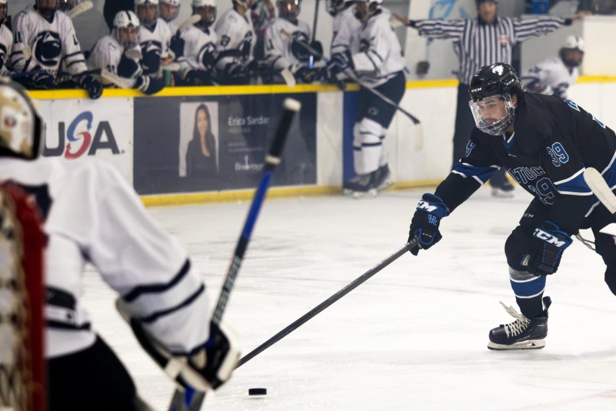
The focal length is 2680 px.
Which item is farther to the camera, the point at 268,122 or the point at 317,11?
the point at 317,11

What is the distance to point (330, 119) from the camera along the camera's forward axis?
20136 mm

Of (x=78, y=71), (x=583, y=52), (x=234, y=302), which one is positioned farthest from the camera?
(x=583, y=52)

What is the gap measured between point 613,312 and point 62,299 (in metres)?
7.17

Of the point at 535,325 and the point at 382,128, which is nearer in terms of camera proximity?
the point at 535,325

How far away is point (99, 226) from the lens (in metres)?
3.95

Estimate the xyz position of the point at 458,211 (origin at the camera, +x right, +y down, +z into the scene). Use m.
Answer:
(1.02, 0.04, 18.06)

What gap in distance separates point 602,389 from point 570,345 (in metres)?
1.45

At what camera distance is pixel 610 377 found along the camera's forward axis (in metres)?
8.53

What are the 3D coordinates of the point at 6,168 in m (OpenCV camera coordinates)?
(-0.44, -0.05, 3.93)

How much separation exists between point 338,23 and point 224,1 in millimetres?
3228

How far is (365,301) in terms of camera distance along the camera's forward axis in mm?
11439

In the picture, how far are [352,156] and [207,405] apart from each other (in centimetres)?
1261

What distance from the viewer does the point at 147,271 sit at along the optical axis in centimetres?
398

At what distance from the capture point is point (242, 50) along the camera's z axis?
20.2 m

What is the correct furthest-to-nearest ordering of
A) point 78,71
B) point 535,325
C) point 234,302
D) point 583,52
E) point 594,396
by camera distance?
point 583,52 → point 78,71 → point 234,302 → point 535,325 → point 594,396

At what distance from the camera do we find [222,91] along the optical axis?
19.0 metres

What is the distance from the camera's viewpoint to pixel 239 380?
8490 mm

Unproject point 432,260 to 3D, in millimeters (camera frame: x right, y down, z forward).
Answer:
(644, 282, 13794)

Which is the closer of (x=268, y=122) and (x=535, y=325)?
(x=535, y=325)

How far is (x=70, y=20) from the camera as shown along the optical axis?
1838 centimetres

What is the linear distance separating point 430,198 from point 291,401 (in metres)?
1.45

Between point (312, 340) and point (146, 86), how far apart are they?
332 inches
